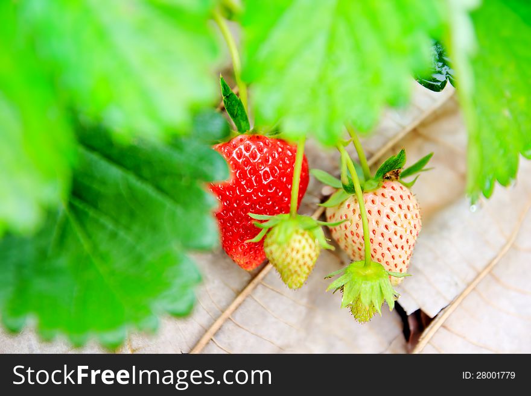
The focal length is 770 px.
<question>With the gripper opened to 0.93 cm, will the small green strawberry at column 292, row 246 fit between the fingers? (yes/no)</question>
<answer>no</answer>
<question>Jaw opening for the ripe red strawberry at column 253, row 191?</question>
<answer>2.7 cm</answer>
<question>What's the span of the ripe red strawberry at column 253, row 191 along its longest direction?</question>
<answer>4.0 cm</answer>
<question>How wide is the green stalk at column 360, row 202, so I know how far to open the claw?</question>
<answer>0.2 cm</answer>
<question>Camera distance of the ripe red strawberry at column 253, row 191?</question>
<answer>23.6 cm</answer>
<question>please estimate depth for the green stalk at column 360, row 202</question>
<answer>22.2 cm</answer>
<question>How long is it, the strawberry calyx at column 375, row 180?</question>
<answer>3.6 cm</answer>
